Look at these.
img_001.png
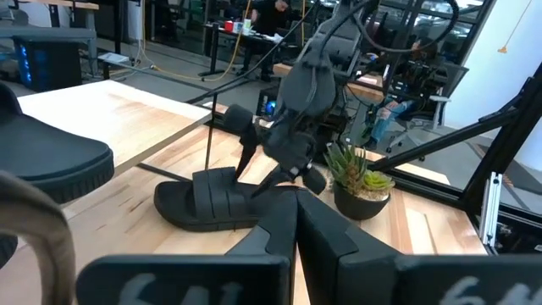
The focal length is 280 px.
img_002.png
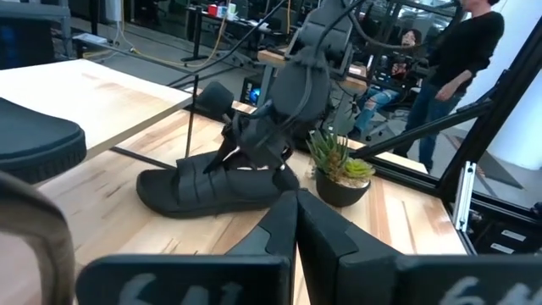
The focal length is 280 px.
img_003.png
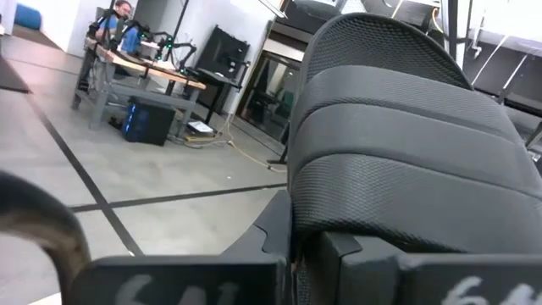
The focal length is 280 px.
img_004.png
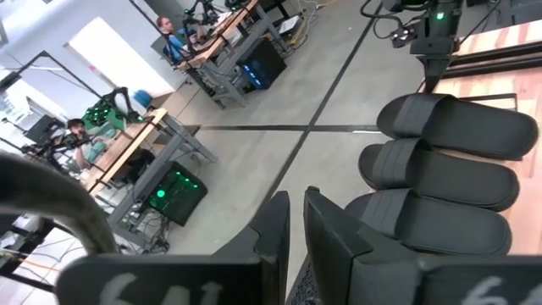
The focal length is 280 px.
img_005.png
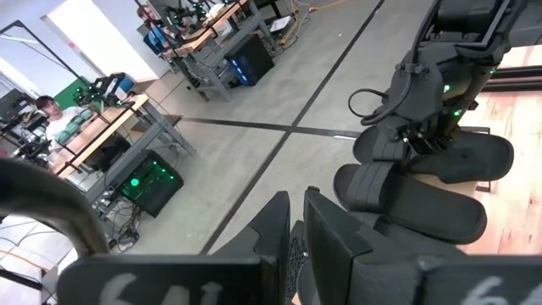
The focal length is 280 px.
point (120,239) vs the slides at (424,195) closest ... The slides at (424,195).
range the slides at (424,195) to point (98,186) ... 2815 millimeters.
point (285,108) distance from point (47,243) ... 2867 millimeters.
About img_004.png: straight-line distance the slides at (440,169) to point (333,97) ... 2294 millimeters.
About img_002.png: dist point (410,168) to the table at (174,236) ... 640 millimeters.
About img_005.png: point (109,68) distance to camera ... 5342 millimeters.
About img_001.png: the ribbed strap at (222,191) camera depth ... 417 millimeters.
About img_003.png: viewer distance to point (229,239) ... 2351 millimeters.
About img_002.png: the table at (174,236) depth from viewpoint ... 372 millimeters.
